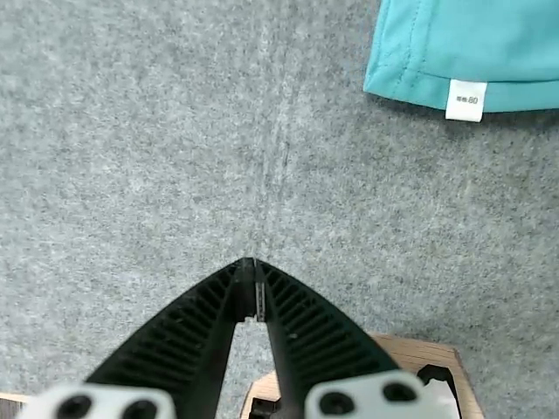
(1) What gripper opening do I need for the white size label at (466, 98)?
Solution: That'd be about 15 millimeters.
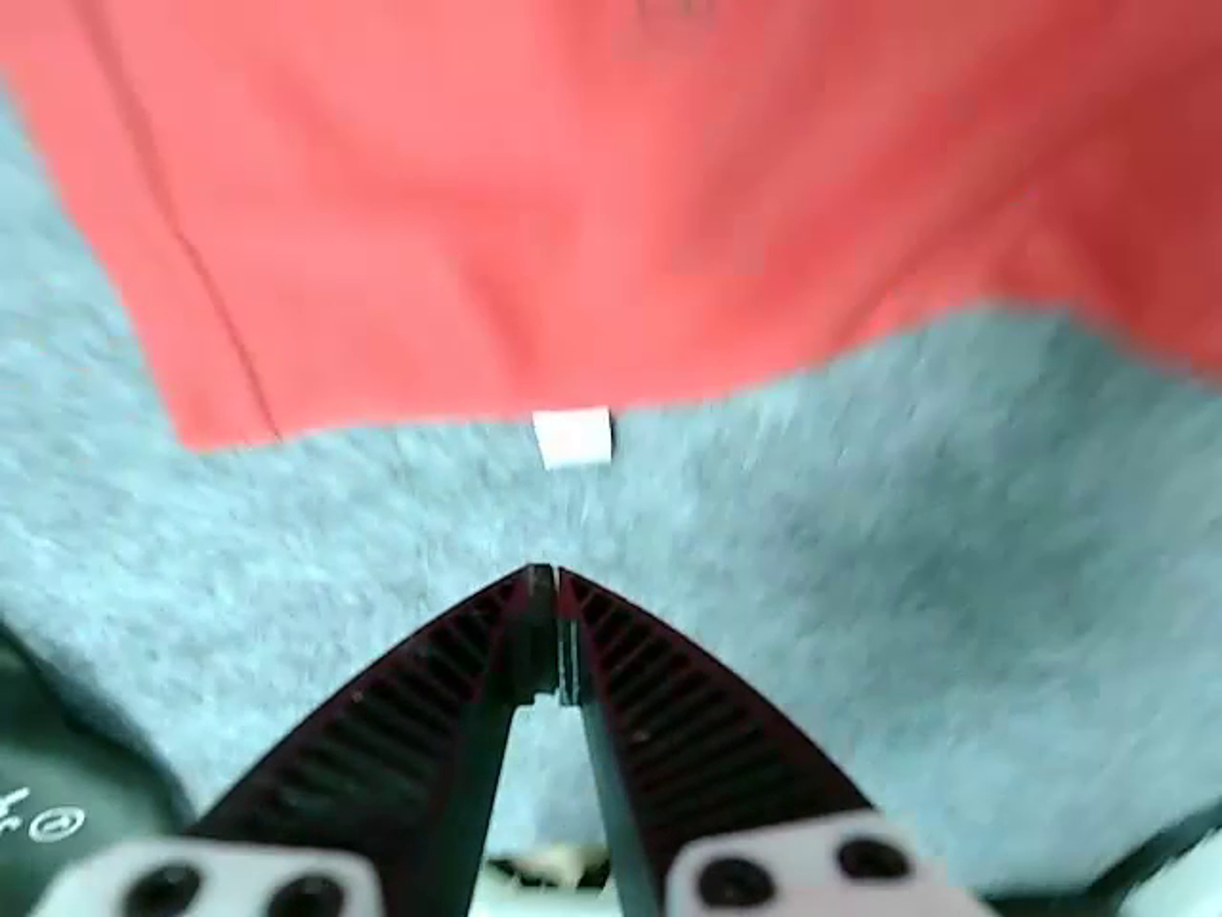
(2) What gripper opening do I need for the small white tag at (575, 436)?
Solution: That'd be about 16 millimeters.
